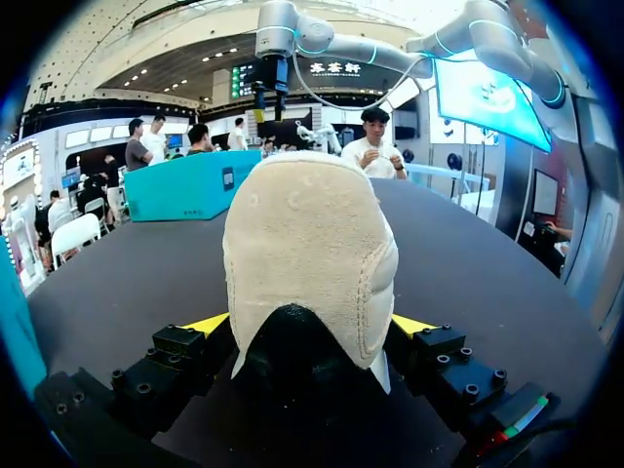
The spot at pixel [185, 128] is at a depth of 6.039 metres.
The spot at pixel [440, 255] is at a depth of 0.239 metres.
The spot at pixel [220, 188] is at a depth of 0.428 metres.
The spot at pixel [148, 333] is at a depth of 0.122 metres.
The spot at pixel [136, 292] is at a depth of 0.167 metres.
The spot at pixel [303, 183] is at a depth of 0.058 metres.
